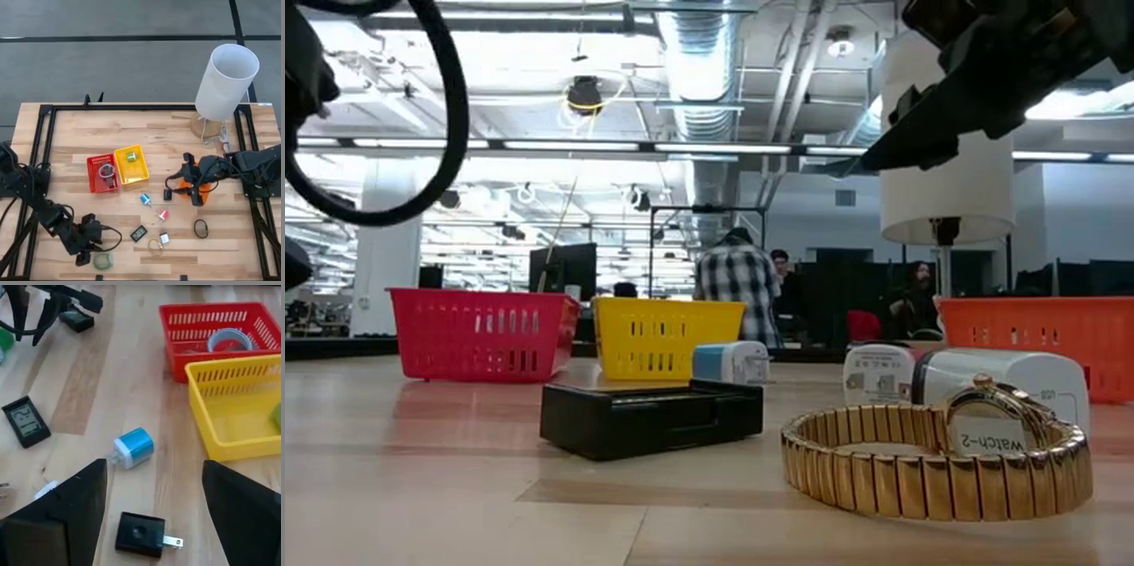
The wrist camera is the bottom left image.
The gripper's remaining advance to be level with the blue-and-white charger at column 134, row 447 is 14 cm.
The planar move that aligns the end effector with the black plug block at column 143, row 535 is 0 cm left and 10 cm down.
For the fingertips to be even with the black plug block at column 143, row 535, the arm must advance 7 cm.
